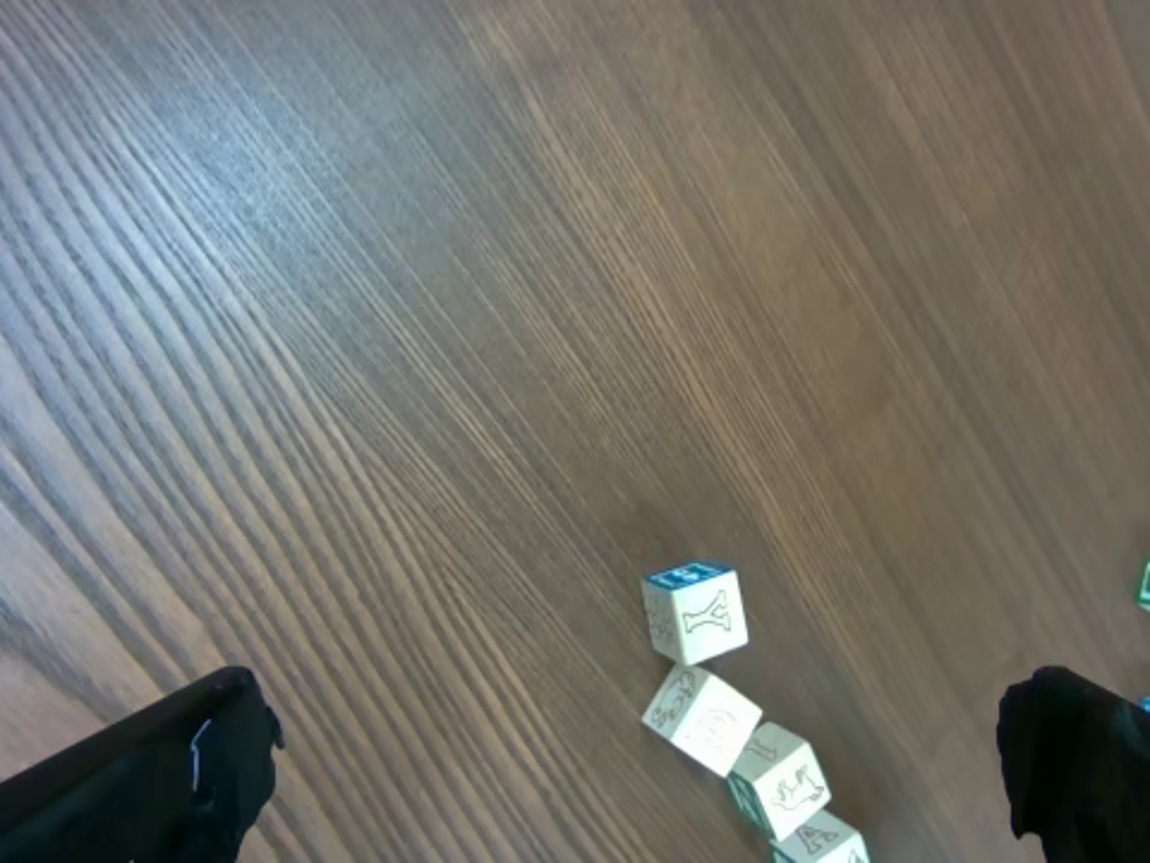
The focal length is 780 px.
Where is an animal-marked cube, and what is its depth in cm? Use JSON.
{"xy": [698, 624], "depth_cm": 29.8}
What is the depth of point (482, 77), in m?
0.298
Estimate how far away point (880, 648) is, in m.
0.375
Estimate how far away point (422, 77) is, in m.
0.288
